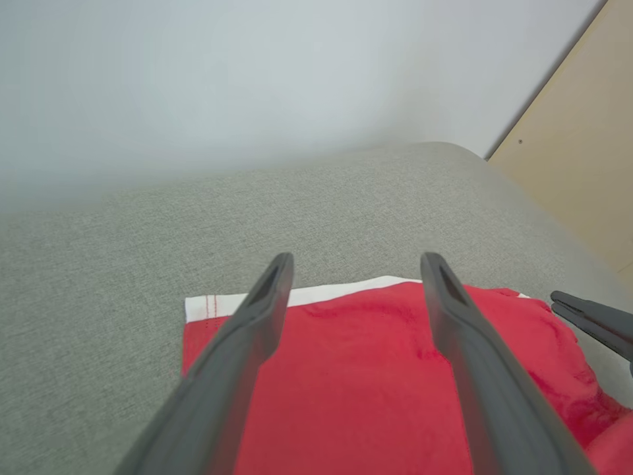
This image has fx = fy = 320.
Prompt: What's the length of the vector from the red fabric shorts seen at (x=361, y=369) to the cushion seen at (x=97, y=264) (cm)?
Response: 17.7 centimetres

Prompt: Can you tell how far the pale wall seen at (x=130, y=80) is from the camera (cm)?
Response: 30.8 centimetres

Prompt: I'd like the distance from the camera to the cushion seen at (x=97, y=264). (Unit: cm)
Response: 21.2 centimetres

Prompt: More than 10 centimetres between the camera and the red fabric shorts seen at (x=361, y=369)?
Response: Yes

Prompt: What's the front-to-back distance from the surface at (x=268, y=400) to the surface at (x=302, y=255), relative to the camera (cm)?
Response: 9.5 centimetres

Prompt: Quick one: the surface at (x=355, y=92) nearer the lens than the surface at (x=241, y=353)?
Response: No

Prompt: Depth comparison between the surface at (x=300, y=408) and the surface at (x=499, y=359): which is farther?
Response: The surface at (x=300, y=408)

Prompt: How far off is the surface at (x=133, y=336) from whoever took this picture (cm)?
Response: 18.8 centimetres

